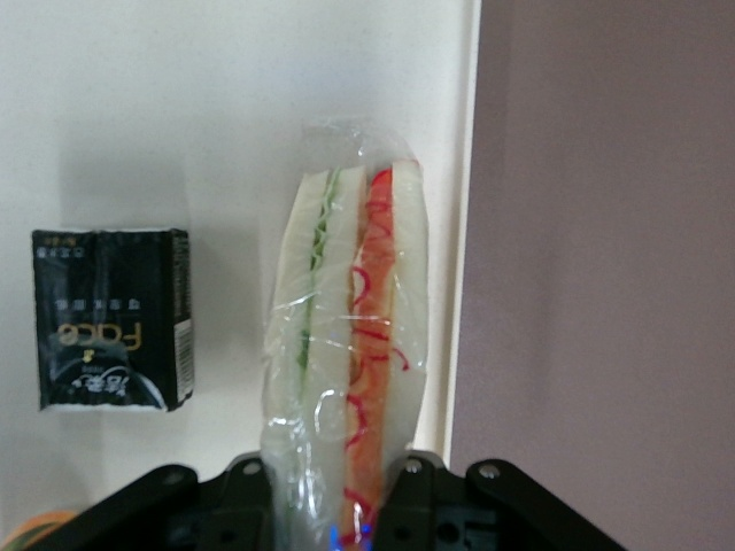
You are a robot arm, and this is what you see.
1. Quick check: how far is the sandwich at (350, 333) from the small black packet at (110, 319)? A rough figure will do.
10 centimeters
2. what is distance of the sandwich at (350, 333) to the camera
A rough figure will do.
13 centimeters
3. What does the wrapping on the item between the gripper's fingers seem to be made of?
It seems to be made of thin, clear plastic.
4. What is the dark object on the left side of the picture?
A black packet with printed lettering
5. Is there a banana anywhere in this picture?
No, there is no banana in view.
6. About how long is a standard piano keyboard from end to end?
A standard 88-key piano keyboard is a little over 1.2 metres long.
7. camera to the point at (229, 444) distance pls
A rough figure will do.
20 centimeters
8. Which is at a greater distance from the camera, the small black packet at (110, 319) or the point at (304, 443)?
the small black packet at (110, 319)
